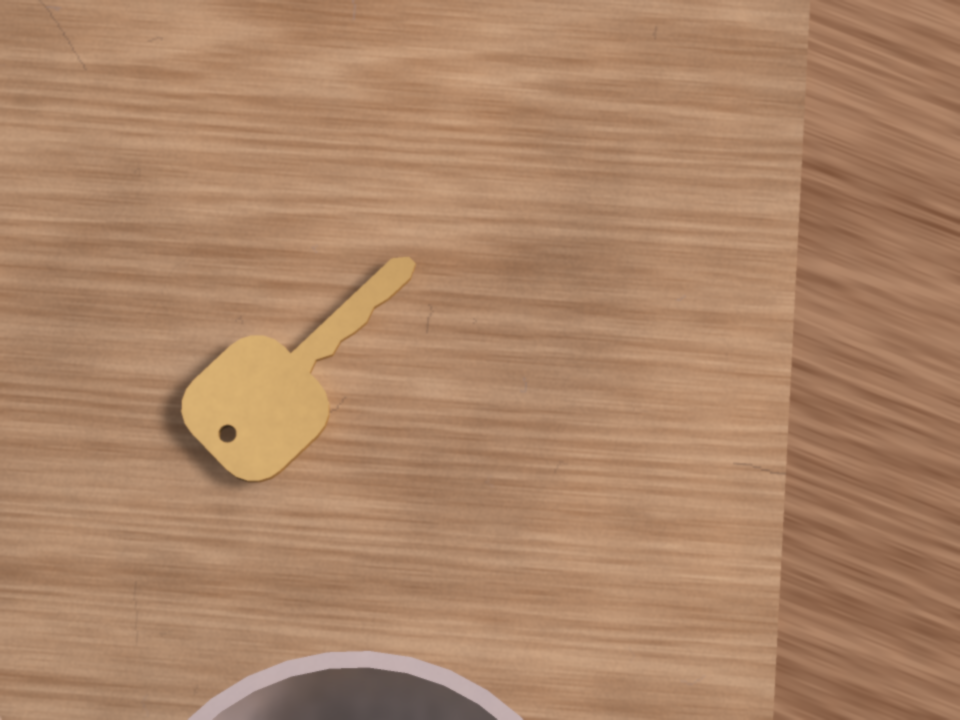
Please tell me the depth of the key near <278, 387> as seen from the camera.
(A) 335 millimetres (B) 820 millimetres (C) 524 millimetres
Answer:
C
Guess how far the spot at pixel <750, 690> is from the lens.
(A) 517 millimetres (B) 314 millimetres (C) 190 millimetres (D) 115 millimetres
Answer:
A
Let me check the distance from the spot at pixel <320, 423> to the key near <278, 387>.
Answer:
12 millimetres
